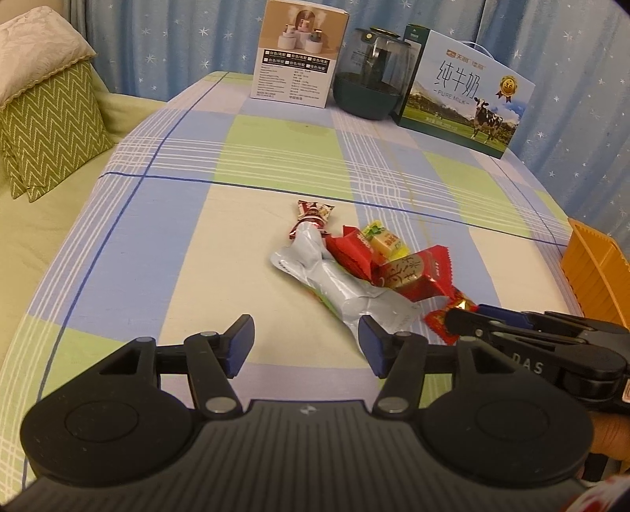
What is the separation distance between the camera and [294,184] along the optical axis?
0.304 meters

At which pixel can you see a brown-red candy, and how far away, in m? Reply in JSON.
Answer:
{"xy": [311, 215], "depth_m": 0.255}

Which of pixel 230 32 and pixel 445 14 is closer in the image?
pixel 445 14

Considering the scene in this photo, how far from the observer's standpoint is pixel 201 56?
0.755 meters

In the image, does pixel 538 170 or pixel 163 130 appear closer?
pixel 163 130

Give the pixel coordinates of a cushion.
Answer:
(47,130)

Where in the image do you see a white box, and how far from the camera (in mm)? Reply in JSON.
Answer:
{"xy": [297, 59], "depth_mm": 414}

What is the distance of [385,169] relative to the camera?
36.5 centimetres

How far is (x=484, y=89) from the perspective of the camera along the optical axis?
0.432 meters

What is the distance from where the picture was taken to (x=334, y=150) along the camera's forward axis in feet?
1.215

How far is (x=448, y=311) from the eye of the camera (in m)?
0.195

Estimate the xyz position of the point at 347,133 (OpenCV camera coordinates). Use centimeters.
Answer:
(6.1, -17.5, 41.9)

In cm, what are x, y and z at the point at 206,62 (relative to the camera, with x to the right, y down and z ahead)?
(-32.7, -60.4, 77.0)

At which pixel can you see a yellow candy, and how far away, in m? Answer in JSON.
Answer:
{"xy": [384, 240], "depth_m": 0.255}

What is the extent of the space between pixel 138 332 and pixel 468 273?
11.66 inches

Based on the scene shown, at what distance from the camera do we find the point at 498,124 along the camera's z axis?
1.585ft

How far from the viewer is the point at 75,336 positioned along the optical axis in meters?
0.149

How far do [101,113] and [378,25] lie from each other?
976 millimetres

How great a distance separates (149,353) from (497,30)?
3.081 feet

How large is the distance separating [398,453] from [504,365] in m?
0.049

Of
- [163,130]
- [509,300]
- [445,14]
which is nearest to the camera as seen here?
[509,300]

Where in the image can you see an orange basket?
[595,268]

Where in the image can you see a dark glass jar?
[370,87]
